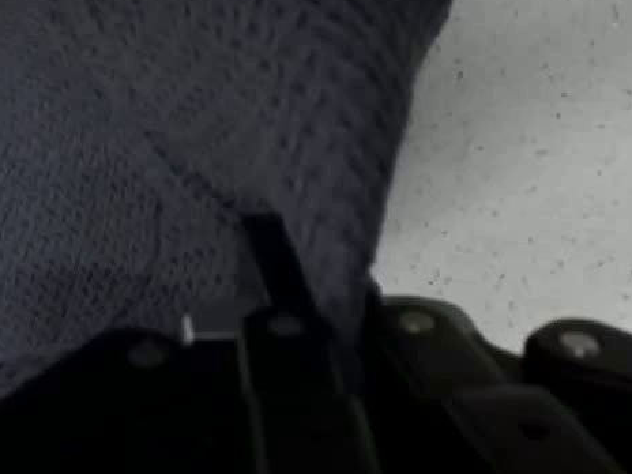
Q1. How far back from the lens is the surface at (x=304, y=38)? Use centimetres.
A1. 15.2 centimetres

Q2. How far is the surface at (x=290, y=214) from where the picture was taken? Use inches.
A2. 6.0 inches

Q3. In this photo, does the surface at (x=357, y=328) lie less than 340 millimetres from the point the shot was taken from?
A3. yes

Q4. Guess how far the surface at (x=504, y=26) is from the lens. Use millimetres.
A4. 329 millimetres

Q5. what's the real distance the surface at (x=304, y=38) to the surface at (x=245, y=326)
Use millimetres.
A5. 52 millimetres

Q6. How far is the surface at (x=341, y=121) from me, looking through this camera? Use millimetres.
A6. 151 millimetres

